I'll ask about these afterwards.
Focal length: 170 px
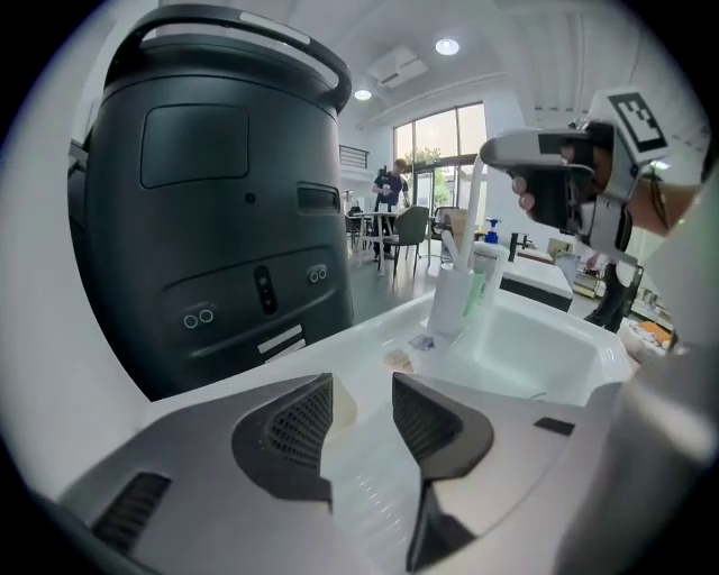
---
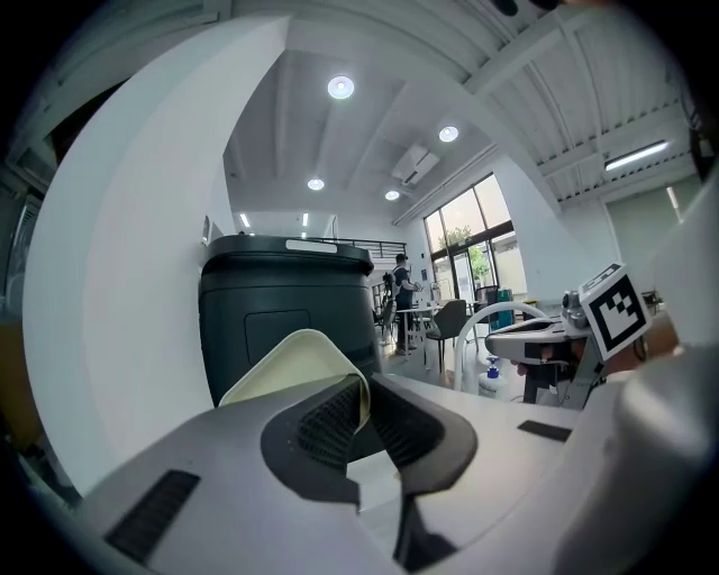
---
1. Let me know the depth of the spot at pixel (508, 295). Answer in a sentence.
Relative to the camera, the spot at pixel (508, 295) sits at a depth of 293.1 centimetres.
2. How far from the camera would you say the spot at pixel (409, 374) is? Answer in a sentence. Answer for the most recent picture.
In camera coordinates, the spot at pixel (409, 374) has a depth of 194.7 centimetres.
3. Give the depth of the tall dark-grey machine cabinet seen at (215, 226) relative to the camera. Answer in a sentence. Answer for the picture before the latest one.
The distance between the lens and the tall dark-grey machine cabinet seen at (215, 226) is 18.7 centimetres.
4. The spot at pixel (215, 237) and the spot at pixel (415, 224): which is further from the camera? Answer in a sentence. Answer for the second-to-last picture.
Between the spot at pixel (215, 237) and the spot at pixel (415, 224), the more distant from the lens is the spot at pixel (415, 224).
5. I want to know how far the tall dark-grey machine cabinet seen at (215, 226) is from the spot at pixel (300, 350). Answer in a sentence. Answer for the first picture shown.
The distance separating the tall dark-grey machine cabinet seen at (215, 226) and the spot at pixel (300, 350) is roughly 21.1 centimetres.
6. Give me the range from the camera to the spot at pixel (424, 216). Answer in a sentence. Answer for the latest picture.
The depth at the spot at pixel (424, 216) is 614.6 centimetres.
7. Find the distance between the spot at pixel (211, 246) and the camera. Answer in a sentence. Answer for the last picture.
The picture puts the spot at pixel (211, 246) at a depth of 29.5 centimetres.
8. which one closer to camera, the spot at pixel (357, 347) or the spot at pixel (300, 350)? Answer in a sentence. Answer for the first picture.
Looking at the spot at pixel (357, 347) and the spot at pixel (300, 350), what sits nearer the lens is the spot at pixel (300, 350).
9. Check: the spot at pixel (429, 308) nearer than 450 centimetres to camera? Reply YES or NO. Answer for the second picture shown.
YES
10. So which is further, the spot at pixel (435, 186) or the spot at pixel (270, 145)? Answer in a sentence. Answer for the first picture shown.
Given the spot at pixel (435, 186) and the spot at pixel (270, 145), the farther one from the lens is the spot at pixel (435, 186).
